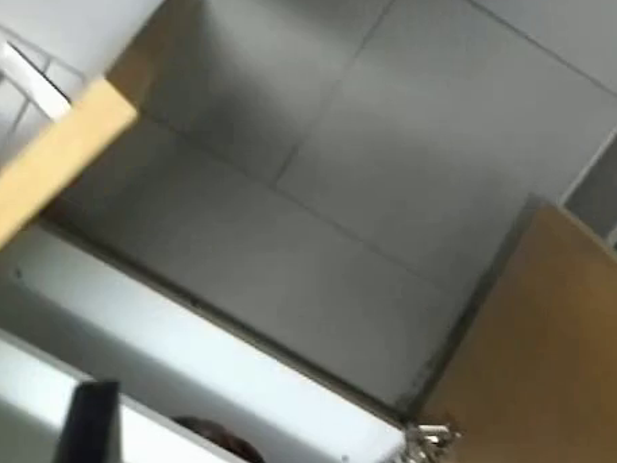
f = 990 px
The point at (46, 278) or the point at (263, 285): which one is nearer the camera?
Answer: the point at (46, 278)
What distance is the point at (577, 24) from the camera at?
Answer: 118.3 centimeters
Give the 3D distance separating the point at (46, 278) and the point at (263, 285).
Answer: 28.6 centimeters
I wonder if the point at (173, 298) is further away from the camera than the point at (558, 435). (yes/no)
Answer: yes
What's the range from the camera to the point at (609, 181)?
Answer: 117.2 centimeters
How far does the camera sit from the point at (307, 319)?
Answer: 125.4 centimeters
